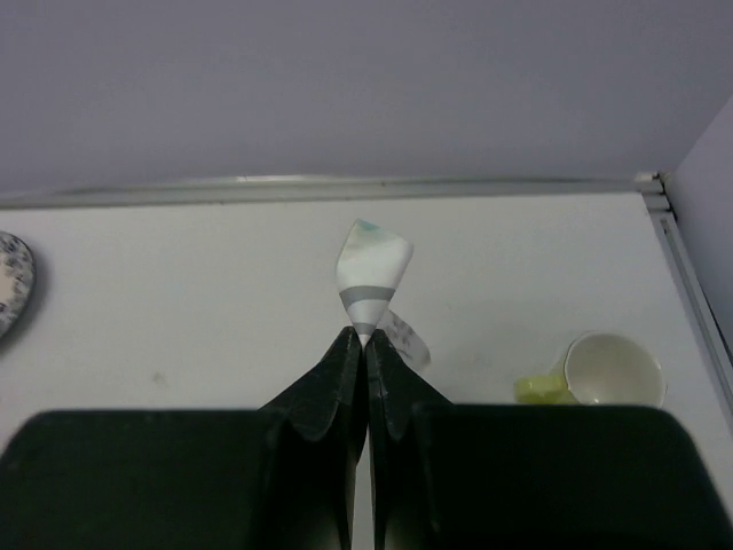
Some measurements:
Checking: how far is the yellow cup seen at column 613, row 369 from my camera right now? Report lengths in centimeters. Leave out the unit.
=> 41.4
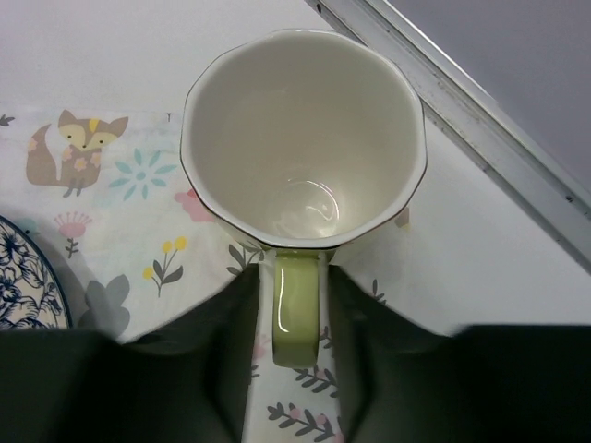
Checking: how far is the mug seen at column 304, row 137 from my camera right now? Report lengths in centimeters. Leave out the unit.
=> 16.2
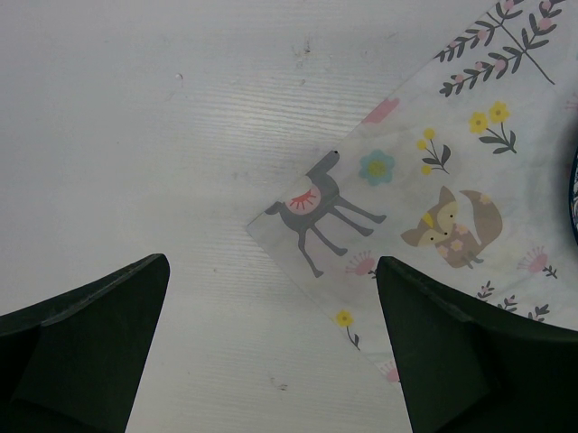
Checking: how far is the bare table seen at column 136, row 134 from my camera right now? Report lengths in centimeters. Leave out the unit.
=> 27.3
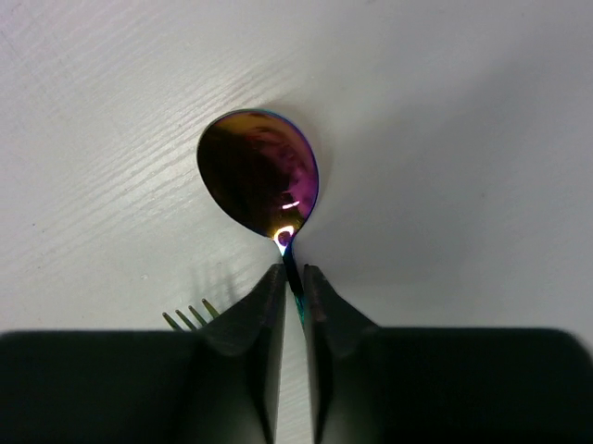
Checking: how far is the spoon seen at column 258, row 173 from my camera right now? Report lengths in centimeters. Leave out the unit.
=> 12.6
